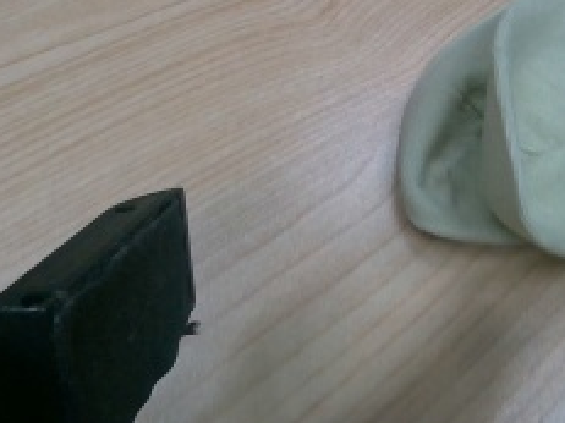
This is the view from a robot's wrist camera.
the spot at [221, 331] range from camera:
125 millimeters
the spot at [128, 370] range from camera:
79 millimeters
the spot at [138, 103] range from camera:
153 millimeters
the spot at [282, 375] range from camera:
121 millimeters
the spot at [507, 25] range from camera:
126 millimeters
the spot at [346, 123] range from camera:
147 millimeters
